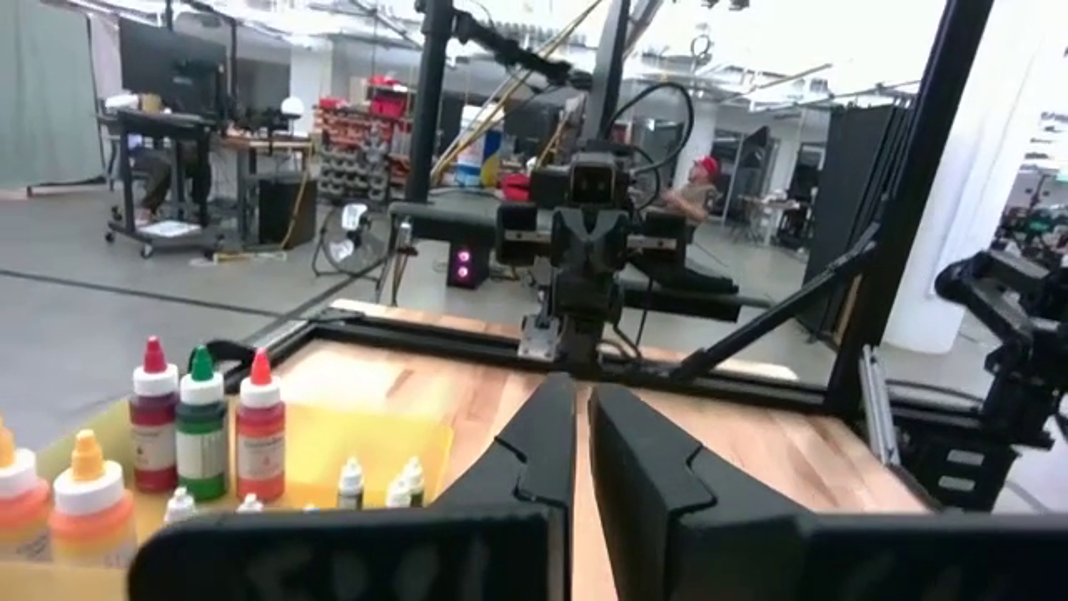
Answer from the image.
Operator: The white cap at column 351, row 484 and the red-capped bottle at column 261, row 408: distance? Reply in plain English.
Robot: Around 8.8 cm, point to point.
Operator: Tell me the distance from the camera to the red-capped bottle at column 261, row 408. Reply in plain English.
Robot: About 39.7 cm.
